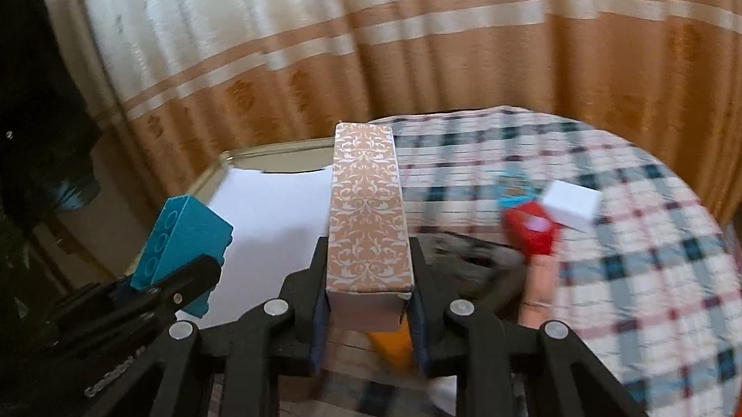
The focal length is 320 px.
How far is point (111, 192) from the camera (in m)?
1.045
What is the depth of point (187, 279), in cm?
13.8
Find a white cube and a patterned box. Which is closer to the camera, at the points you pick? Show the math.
White cube: at (572, 206), depth ≈ 22.6 cm
Patterned box: at (368, 252), depth ≈ 9.3 cm
Depths: 9.3 < 22.6
Closer to the camera: patterned box
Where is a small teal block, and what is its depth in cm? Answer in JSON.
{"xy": [187, 231], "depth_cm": 15.7}
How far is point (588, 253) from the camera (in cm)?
20.3
